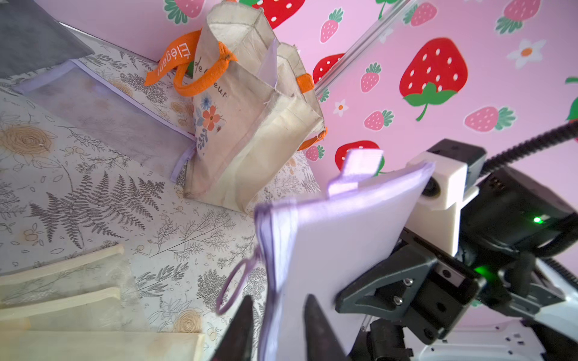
What is the depth value of the spot at pixel (x=189, y=149)?
Options: 0.421 m | 0.761 m | 0.233 m | 0.129 m
0.421 m
What's the depth to the spot at pixel (x=467, y=115)?
Options: 0.385 m | 0.574 m
0.574 m
Please estimate how far the spot at pixel (x=122, y=124) lies from the spot at pixel (x=297, y=178).
Options: 0.488 m | 0.292 m
0.488 m
Report the depth difference of the spot at pixel (x=297, y=178) with respect to the spot at pixel (x=251, y=64).
Options: 0.570 m | 2.309 m | 0.283 m | 1.147 m
0.283 m
